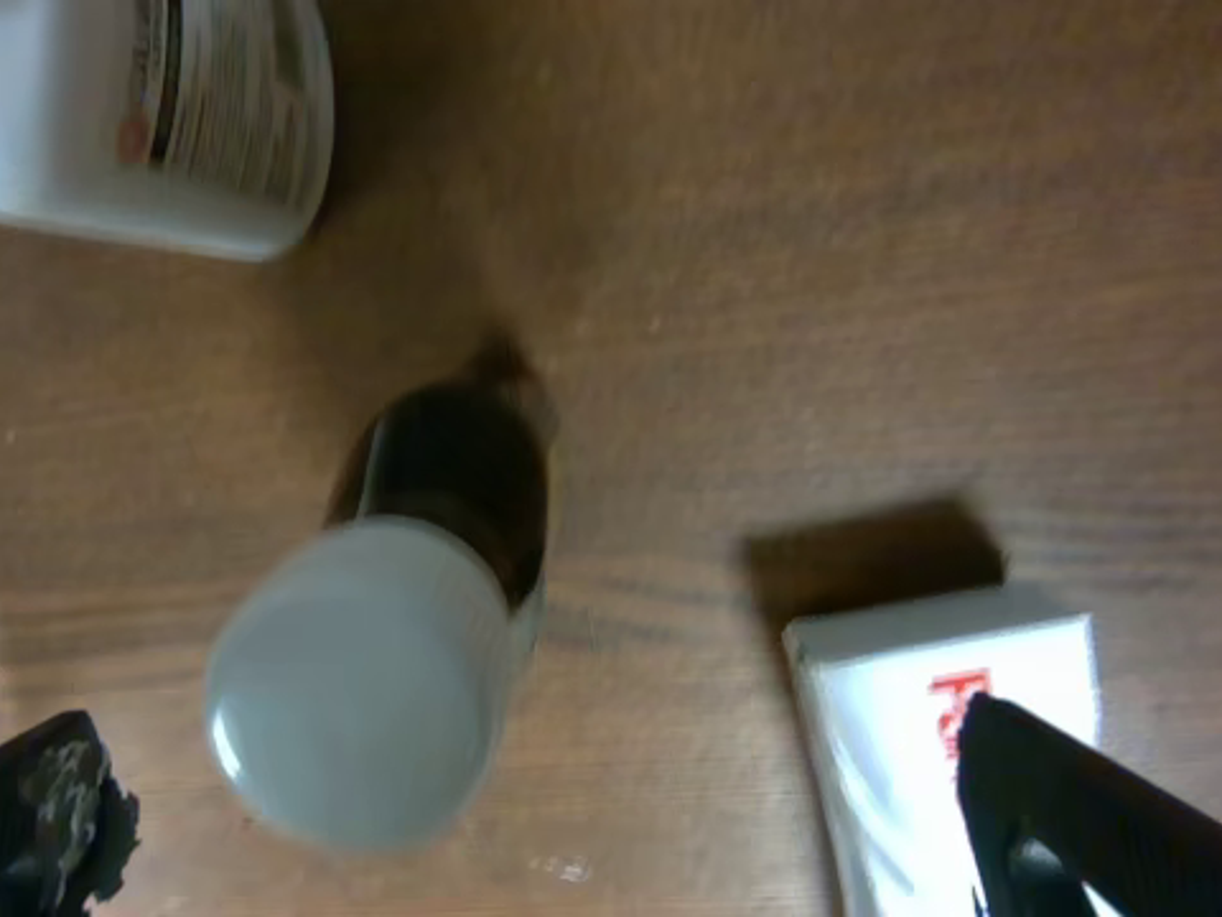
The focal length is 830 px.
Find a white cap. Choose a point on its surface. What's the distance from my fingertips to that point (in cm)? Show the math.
Where the fingertips would meet: at (497, 759), depth ≈ 9.5 cm
White cap: at (362, 650), depth ≈ 7.7 cm
Ahead = object depth - fingertip depth = 7.7 - 9.5 = -1.8 cm
Right of the fingertips ≈ -1.3 cm
Down from the fingertips ≈ -1.7 cm
Total distance = sqrt(ahead^2 + right^2 + down^2) = sqrt((-1.8)^2 + (-1.3)^2 + (-1.7)^2) = 2.8 cm
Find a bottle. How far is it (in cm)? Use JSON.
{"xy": [103, 118], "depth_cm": 9.6}
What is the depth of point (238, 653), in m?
0.08
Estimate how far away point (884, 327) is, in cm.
17.4
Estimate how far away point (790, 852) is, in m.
0.20
